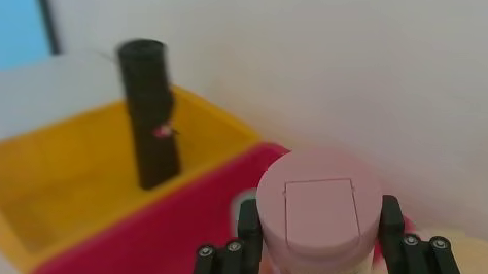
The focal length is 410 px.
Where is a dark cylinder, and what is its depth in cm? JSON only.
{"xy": [148, 111], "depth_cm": 39.2}
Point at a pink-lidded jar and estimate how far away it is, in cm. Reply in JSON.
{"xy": [315, 214], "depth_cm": 15.3}
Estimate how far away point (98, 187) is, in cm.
44.8
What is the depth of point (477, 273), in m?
0.334
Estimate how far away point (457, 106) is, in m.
0.345
